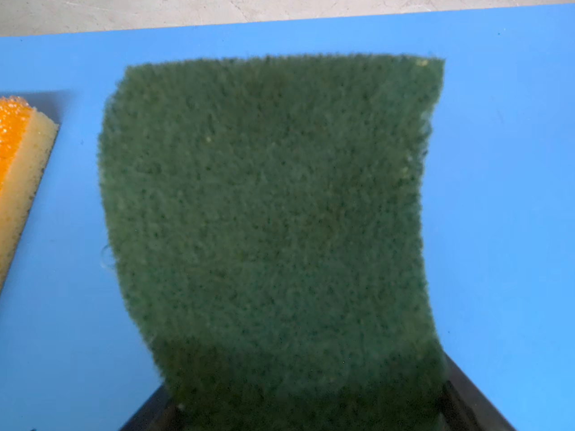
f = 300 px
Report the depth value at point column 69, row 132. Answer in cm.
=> Around 16.3cm.
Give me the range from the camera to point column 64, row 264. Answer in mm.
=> Around 140mm.
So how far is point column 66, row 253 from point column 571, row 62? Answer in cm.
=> Around 26.6cm.
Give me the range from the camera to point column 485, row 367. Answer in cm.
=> Around 11.0cm.
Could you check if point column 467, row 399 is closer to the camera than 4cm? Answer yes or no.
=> No.
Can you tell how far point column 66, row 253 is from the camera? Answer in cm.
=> Around 14.2cm.
